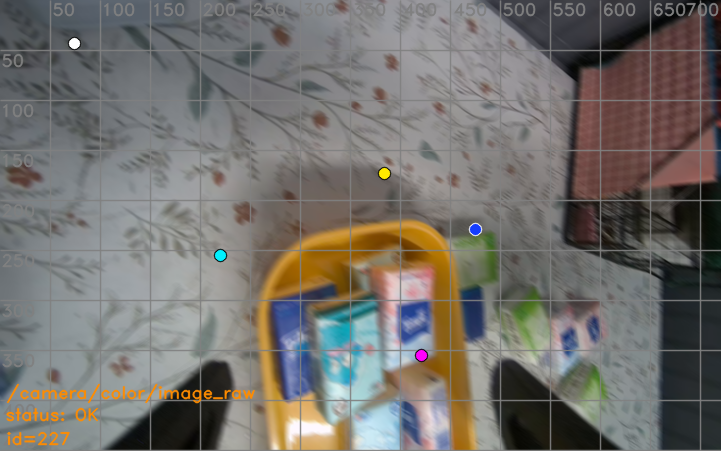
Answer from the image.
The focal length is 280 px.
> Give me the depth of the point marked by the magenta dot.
9.0 in
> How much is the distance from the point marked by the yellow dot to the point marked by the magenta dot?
6.2 in
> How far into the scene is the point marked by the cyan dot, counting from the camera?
8.3 in
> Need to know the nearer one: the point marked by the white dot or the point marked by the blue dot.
the point marked by the white dot
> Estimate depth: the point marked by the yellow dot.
11.1 in
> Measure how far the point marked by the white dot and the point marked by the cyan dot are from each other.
6.2 in
